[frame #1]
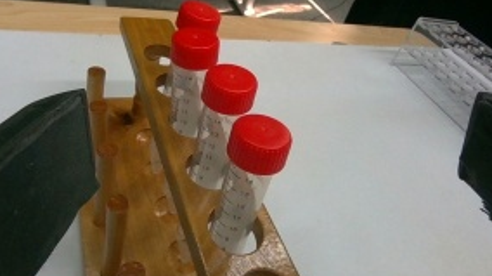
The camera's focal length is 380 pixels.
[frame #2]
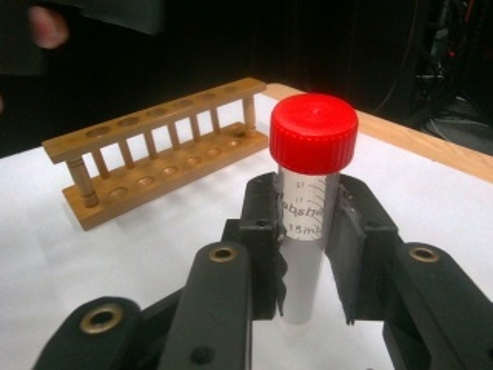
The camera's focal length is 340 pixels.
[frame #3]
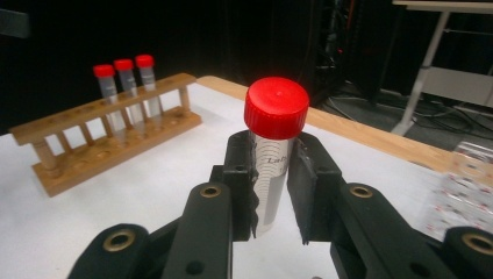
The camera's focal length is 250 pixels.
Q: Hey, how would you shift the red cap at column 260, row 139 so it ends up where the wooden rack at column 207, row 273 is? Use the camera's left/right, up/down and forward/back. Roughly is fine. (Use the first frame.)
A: Left: 1 in, then down: 2 in, then forward: 0 in.
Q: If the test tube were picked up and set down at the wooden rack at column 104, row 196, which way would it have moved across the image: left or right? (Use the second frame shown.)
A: Left.
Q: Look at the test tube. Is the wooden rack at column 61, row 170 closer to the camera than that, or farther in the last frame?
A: Farther.
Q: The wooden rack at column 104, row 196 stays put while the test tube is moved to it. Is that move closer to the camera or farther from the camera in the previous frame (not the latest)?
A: Farther.
